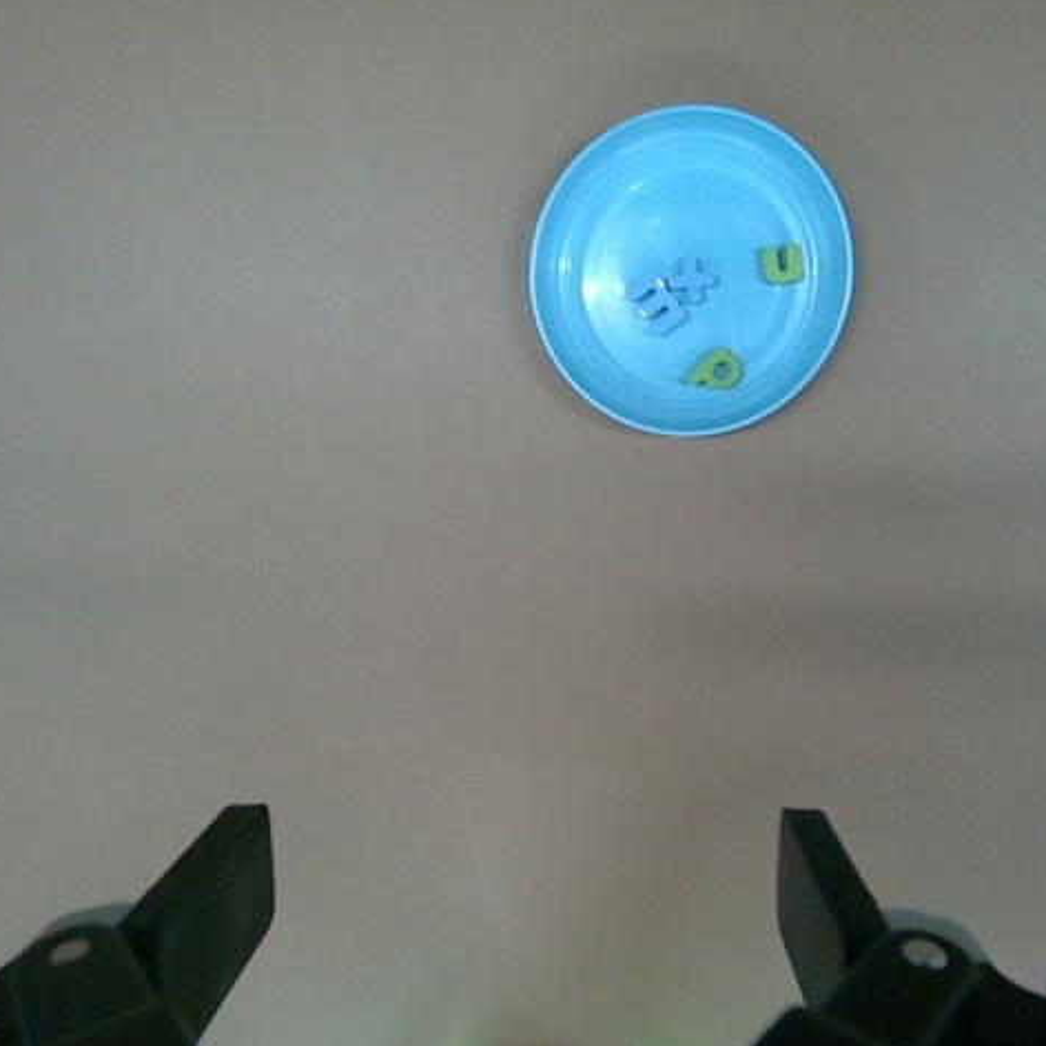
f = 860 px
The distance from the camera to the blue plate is 0.548 m.
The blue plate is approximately 0.199 m in width.
